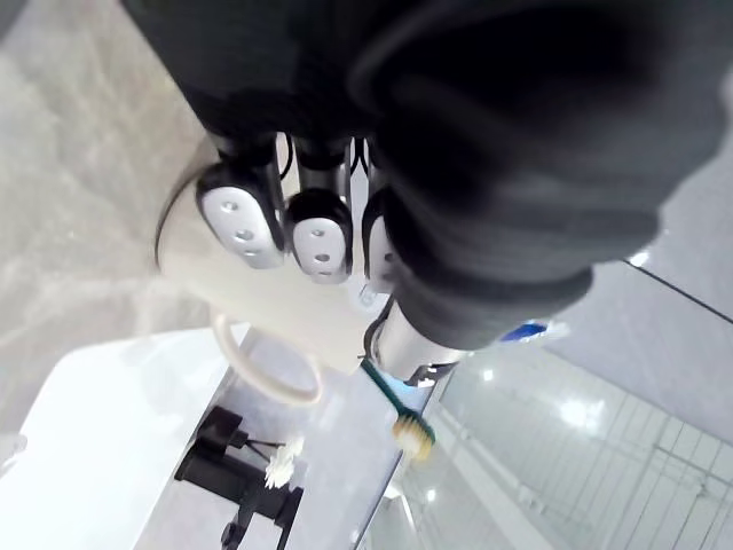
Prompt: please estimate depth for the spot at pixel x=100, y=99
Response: 7.1 inches

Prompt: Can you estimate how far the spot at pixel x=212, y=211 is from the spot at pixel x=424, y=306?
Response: 2.5 inches

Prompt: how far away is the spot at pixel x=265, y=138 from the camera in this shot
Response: 3.4 inches

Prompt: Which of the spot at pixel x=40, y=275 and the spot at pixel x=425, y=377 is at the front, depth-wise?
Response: The spot at pixel x=425, y=377

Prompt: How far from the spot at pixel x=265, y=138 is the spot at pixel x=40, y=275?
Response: 8.7 inches

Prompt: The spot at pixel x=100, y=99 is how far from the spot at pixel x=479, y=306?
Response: 8.7 inches

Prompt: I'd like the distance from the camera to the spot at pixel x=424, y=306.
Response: 3.8 inches

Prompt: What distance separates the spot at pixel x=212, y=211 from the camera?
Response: 3.8 inches

